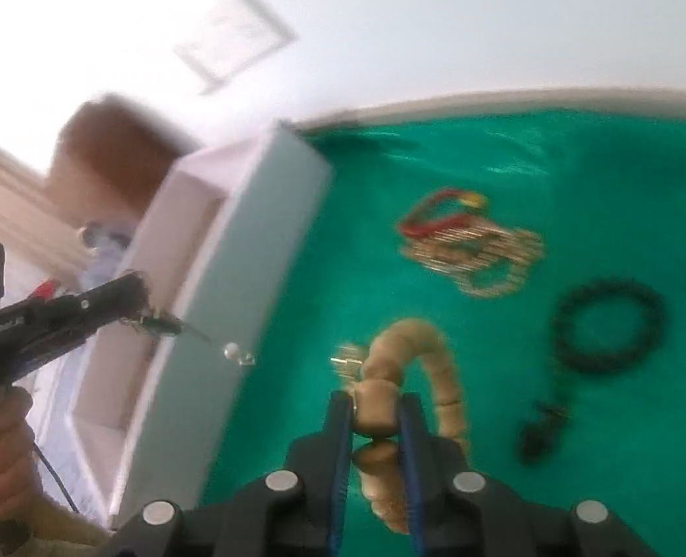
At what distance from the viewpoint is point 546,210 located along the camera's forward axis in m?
0.286

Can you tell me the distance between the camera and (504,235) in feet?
0.961

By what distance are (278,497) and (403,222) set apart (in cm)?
32.4

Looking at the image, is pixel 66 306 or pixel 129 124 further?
pixel 129 124

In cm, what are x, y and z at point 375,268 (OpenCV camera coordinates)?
(3.0, -0.9, 37.6)

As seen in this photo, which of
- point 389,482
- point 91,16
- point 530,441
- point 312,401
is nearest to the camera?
point 389,482

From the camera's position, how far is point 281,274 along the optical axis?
0.450m

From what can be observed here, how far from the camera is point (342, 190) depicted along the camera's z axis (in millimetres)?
465

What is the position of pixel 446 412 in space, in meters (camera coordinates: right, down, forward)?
(0.036, 0.046, 0.131)

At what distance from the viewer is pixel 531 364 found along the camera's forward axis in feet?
0.804

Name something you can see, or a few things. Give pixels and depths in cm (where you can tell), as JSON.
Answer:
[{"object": "box wall", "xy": [250, 261], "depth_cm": 41.9}, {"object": "pearl", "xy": [231, 347]}, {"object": "tan wooden bead bracelet", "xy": [431, 368]}, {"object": "black bead bracelet", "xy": [610, 326]}]

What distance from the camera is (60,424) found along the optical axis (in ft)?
5.655

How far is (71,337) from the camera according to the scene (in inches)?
9.35

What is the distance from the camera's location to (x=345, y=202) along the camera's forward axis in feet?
1.477

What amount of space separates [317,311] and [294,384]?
7.5cm

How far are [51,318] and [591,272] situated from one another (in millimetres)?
342

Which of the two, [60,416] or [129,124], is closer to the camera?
[129,124]

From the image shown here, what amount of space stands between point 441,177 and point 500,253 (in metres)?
0.117
